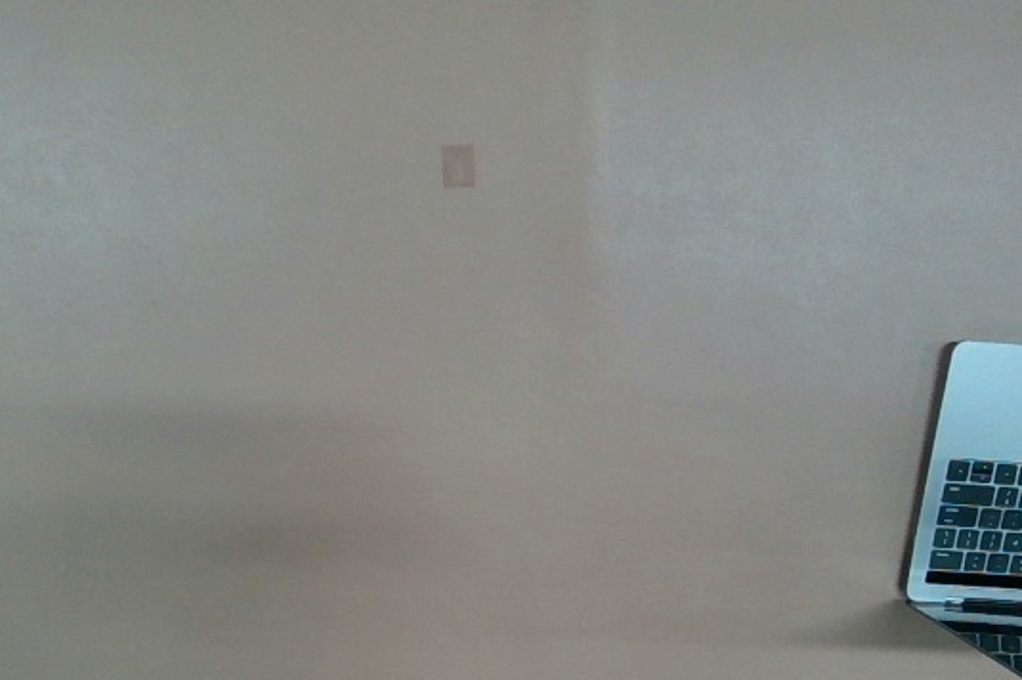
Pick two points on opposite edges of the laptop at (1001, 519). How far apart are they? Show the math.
True span: about 23.5 cm
Opposite edges: (1001, 344), (1001, 663)
Span in the image = 663 - 344 = 319 px
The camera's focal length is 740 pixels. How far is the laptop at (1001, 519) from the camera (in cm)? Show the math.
Distance = focal length * true span / span in the image = 740 * 23.5 / 319 = 54.5 cm
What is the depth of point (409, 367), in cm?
56.7
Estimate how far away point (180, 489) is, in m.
0.59
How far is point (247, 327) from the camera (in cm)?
56.1
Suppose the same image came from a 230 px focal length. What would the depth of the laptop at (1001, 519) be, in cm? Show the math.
Distance = focal length * true span / span in the image = 230 * 23.5 / 319 = 16.9 cm
